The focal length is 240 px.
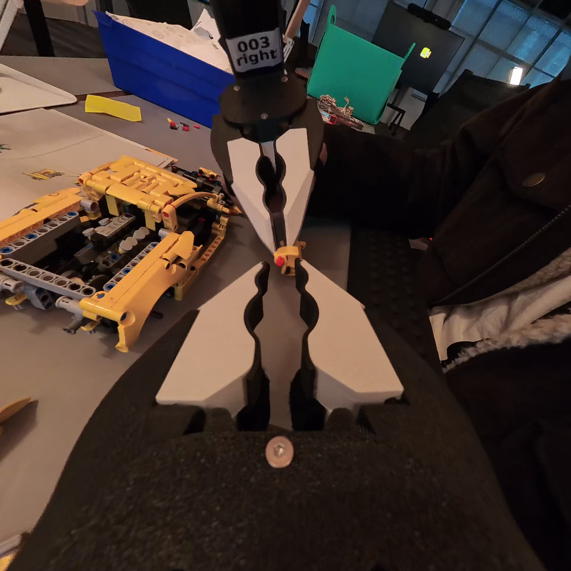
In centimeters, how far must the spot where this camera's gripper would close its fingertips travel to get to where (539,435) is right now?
21.5

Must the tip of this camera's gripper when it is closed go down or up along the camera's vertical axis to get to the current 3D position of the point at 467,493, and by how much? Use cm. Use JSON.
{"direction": "down", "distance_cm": 5.5}

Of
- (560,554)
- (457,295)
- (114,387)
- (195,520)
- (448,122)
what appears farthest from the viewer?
(448,122)

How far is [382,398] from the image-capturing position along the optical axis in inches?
2.52

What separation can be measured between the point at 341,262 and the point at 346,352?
262 millimetres

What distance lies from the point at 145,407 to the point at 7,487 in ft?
0.423

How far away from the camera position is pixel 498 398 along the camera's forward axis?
19.4 centimetres

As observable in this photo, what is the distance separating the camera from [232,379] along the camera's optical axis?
0.223ft

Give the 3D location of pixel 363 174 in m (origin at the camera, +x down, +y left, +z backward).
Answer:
(-0.151, -0.106, -0.325)

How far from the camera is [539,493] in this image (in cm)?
15.9

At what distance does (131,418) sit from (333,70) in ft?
4.950

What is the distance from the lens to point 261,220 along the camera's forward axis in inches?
6.71

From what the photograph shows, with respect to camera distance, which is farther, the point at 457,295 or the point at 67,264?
the point at 457,295

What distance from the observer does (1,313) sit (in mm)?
162

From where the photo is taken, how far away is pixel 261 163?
7.41 inches

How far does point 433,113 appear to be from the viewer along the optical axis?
1.164 meters

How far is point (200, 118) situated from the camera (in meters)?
0.488

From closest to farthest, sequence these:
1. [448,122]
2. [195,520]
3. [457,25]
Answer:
1. [195,520]
2. [448,122]
3. [457,25]

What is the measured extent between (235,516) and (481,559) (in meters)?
0.040

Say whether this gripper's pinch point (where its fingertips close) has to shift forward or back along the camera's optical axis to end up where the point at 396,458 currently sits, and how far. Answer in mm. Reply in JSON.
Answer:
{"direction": "back", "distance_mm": 104}

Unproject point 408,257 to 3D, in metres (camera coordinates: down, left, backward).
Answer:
(-0.041, -0.181, -0.353)

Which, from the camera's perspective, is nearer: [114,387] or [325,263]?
[114,387]

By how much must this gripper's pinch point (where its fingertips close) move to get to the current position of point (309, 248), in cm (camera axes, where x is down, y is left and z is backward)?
(-3.6, -3.3, -17.3)

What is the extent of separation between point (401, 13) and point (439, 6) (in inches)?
38.59

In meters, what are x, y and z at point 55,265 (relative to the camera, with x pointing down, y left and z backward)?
(-0.015, 0.172, -0.179)

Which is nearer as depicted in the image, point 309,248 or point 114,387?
point 114,387

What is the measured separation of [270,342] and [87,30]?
5.028 m
